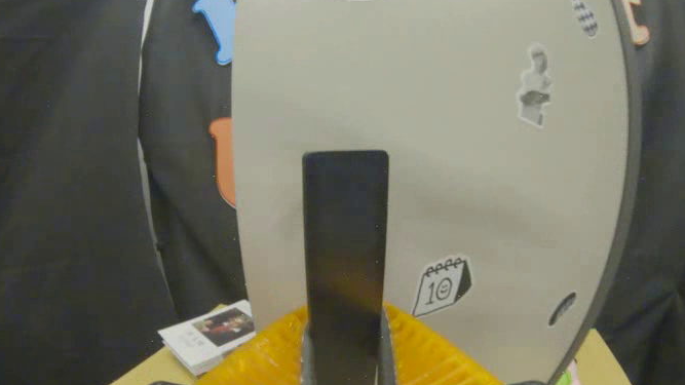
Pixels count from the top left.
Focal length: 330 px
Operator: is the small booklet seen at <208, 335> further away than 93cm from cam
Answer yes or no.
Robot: No.
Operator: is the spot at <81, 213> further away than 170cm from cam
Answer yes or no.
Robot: No.
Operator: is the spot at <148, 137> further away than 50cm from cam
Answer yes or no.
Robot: Yes.
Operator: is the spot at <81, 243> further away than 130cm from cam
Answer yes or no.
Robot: No.
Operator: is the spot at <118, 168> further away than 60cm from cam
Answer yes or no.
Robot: Yes.
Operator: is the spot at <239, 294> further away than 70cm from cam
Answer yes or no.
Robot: Yes.
